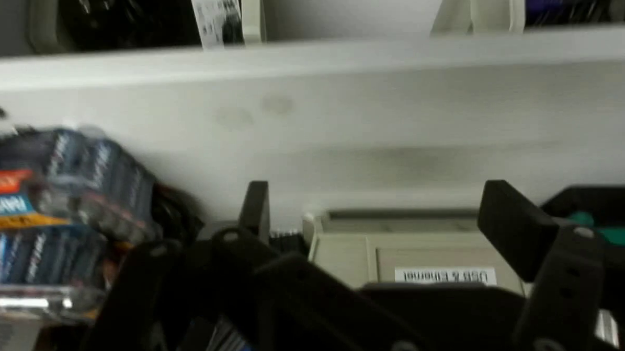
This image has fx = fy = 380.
The distance between the camera and the spot at (417,164) comes out to 0.274m.
The distance between the camera and the spot at (246,62) comes out to 0.182m.
The distance between the camera and the spot at (530,346) comes out to 0.070m.
The distance between the camera and the spot at (238,59) comes out to 0.182m.
